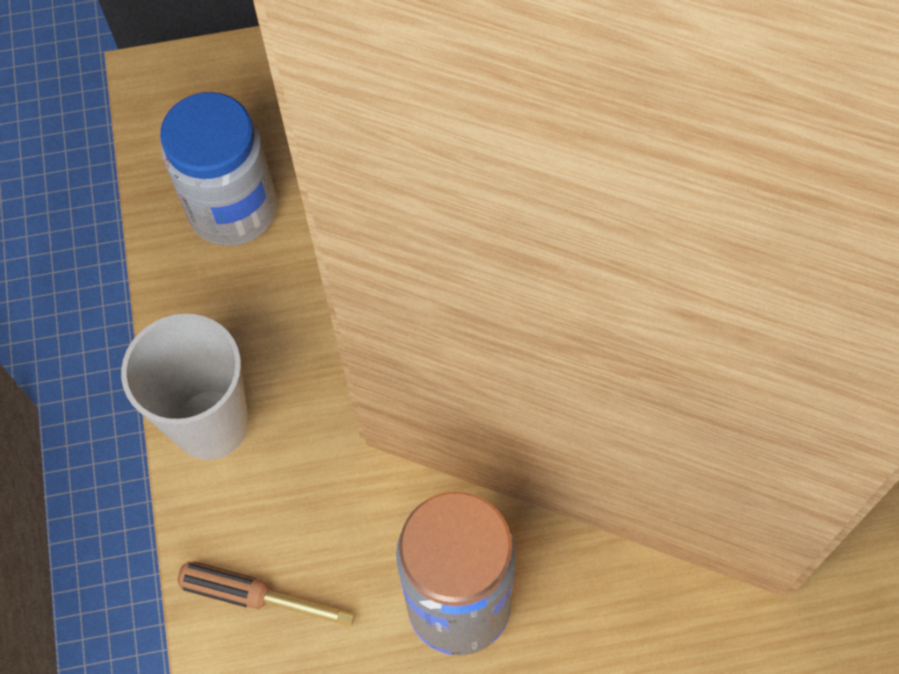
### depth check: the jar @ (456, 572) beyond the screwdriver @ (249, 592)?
No

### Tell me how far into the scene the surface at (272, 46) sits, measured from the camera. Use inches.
20.2

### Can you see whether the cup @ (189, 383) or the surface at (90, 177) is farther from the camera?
surface at (90, 177)

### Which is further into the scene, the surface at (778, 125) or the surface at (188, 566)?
surface at (188, 566)

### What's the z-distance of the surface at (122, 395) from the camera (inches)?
65.9

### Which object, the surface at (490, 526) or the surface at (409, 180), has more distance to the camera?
surface at (490, 526)

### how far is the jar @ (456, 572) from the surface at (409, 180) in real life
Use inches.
10.2

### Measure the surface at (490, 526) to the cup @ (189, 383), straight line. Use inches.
10.7

